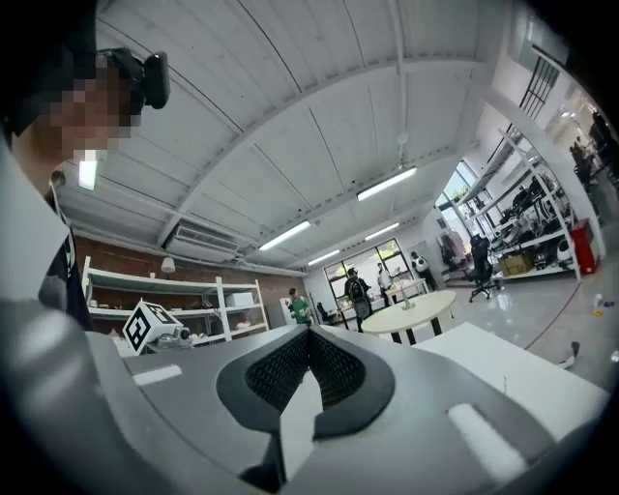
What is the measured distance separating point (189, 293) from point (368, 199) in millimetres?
4085

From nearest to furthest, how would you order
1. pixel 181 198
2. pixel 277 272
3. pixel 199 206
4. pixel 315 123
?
pixel 315 123 < pixel 181 198 < pixel 199 206 < pixel 277 272

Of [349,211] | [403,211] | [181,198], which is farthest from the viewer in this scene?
[403,211]

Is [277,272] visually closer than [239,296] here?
No

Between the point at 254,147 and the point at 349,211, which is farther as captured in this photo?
the point at 349,211

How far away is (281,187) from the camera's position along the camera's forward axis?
209.1cm

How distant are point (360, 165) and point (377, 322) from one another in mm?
2265

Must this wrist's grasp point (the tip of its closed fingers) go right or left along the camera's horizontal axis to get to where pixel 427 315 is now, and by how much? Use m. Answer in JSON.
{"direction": "right", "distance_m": 0.864}

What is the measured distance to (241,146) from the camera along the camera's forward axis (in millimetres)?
1168

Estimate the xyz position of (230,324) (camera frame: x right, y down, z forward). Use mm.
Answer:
(-1677, 1532, 2651)

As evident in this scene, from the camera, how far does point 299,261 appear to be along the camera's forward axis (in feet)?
16.154

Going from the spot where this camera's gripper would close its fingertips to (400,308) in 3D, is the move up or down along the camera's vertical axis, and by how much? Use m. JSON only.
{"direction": "down", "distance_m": 0.577}

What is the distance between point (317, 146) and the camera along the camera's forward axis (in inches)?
64.34

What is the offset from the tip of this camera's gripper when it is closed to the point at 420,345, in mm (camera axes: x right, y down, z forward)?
(517, 386, 406)

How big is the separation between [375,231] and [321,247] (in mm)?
1846

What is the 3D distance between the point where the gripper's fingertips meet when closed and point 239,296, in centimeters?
291.0

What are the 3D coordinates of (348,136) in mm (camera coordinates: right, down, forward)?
(496, -1500, 1586)

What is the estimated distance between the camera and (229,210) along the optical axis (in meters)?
2.130

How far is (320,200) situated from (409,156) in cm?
190.3

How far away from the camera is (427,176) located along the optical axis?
2742 millimetres

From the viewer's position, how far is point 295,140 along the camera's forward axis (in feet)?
4.863

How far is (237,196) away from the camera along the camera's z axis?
195.6cm

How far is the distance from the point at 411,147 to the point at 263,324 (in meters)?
4.336

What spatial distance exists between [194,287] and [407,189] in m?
4.907

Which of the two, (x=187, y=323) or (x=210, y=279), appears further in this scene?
(x=210, y=279)

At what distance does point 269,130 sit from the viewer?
1.123 m

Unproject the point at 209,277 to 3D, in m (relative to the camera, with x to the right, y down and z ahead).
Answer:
(-2.125, 0.558, 2.681)
